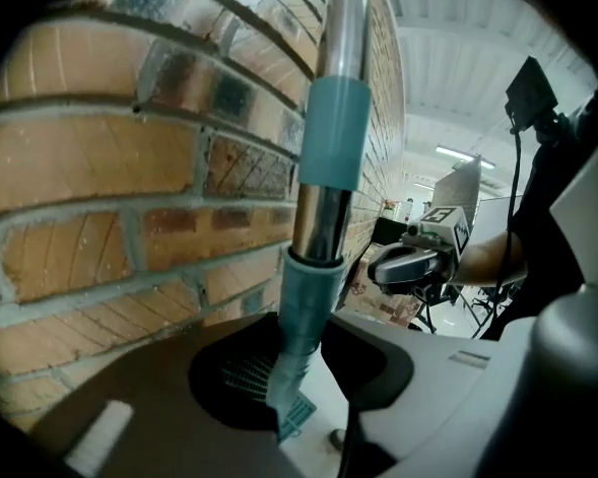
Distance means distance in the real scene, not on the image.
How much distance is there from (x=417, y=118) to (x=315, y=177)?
3.435 meters

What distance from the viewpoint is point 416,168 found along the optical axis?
435.0 cm

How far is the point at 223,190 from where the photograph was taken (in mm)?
130

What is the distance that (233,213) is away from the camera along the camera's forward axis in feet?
0.482

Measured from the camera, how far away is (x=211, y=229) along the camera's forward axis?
13.3 cm

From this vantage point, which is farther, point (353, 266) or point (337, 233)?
point (353, 266)

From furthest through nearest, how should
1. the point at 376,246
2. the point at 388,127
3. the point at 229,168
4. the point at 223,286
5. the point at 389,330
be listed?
the point at 376,246
the point at 388,127
the point at 223,286
the point at 229,168
the point at 389,330

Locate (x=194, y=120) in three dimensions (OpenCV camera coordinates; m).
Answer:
(-0.079, -0.090, 0.085)

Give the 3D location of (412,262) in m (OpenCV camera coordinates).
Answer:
(0.154, 0.032, 0.179)

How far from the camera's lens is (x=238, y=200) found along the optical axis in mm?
147

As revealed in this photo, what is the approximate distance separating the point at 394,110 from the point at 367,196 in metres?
0.798

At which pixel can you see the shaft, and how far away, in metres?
(322, 222), 0.066 metres

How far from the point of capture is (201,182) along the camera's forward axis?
0.362 ft

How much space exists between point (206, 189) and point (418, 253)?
276 millimetres

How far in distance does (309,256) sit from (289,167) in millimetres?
157

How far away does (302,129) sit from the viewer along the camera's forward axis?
0.183 metres

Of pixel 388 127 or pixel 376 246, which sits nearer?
pixel 388 127

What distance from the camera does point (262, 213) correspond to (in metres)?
0.180
